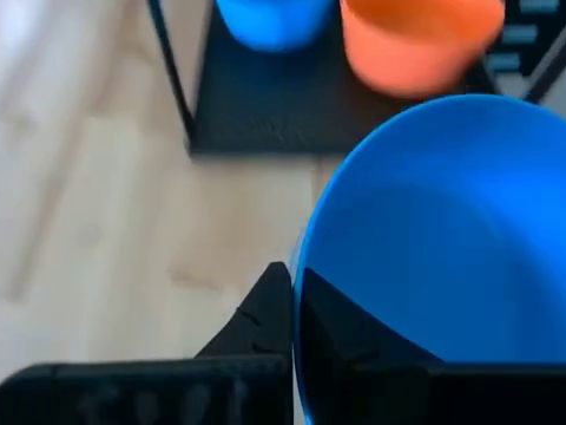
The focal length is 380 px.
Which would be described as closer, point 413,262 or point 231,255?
point 413,262

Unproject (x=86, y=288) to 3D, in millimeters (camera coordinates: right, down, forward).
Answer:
(-120, 47, 226)

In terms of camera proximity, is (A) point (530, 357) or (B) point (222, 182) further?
(B) point (222, 182)

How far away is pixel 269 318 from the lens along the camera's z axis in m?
0.07

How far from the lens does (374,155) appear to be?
0.12m

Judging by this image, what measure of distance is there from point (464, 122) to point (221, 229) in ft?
0.54

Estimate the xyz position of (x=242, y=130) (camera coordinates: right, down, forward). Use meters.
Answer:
(-0.032, -0.064, 0.297)

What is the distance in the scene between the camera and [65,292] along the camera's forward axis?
0.735 ft

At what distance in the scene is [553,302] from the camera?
146 millimetres

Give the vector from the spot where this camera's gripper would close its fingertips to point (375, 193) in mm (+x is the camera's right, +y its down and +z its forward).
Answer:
(30, -27, 31)

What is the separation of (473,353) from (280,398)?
0.14 meters

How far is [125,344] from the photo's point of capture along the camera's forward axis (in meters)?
0.21

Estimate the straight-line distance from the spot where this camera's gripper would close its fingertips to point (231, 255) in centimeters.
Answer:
13.7

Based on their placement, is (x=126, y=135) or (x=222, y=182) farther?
(x=126, y=135)

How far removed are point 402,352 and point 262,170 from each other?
0.23 m

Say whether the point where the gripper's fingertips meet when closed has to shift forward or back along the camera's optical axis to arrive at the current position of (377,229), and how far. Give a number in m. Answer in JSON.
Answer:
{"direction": "forward", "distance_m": 0.035}

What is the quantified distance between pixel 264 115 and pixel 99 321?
192 mm

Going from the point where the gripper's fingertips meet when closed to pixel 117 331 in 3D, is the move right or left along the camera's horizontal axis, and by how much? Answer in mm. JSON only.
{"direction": "left", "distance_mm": 99}

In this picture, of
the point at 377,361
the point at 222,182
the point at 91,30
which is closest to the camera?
the point at 377,361

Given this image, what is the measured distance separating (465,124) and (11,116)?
33.6cm

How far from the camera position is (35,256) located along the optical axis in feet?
0.77

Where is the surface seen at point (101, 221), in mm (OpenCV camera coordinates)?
(-123, 6, 251)

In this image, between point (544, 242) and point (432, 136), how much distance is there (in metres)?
0.06

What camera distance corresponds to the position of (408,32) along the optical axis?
34.4cm

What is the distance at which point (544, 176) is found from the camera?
0.14 metres

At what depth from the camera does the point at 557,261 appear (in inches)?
5.63

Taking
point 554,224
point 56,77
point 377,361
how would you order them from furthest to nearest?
point 56,77 > point 554,224 > point 377,361
